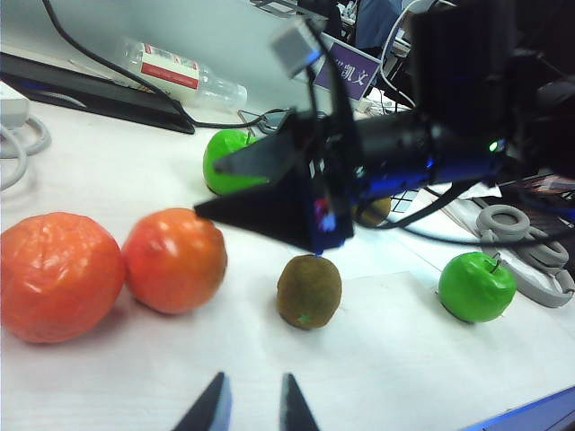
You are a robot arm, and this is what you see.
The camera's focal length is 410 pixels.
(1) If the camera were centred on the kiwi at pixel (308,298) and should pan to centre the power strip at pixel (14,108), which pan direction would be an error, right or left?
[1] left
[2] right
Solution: [2] right
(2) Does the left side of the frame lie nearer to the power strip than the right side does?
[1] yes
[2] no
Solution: [1] yes
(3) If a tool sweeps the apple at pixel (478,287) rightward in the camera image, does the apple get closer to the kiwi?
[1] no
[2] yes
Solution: [1] no
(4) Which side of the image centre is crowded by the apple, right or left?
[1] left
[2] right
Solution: [2] right
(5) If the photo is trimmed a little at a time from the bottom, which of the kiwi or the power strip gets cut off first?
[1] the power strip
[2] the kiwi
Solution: [2] the kiwi
